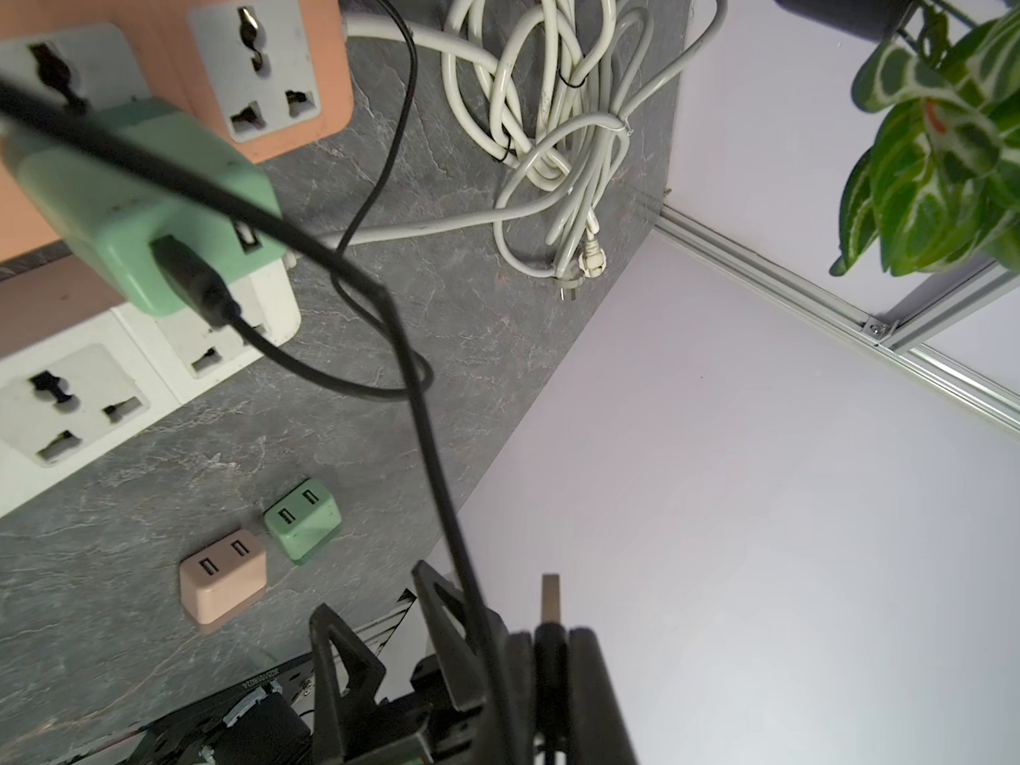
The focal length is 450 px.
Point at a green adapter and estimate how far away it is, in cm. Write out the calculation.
Position in the image: (304, 519)
Edge pixels: (285, 495), (323, 542)
Size in the image = √((323 - 285)² + (542 - 495)²) = 60 px
Physical size ≈ 4.1 cm
Distance from the camera = focal length × physical size / size in the image = 450 × 4.1 / 60 = 30.7 cm
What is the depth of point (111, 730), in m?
0.291
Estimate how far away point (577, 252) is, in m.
0.505
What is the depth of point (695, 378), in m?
0.719
